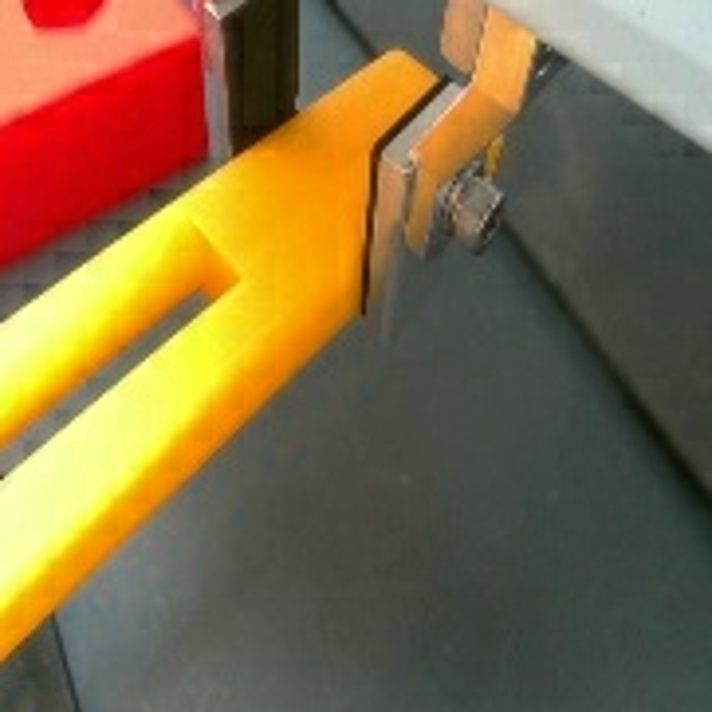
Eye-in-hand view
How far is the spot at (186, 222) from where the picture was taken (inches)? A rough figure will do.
5
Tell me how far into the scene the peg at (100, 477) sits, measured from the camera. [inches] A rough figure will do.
4
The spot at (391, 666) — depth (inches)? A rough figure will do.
8
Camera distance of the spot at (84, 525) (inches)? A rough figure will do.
4
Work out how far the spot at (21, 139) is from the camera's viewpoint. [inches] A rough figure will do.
8
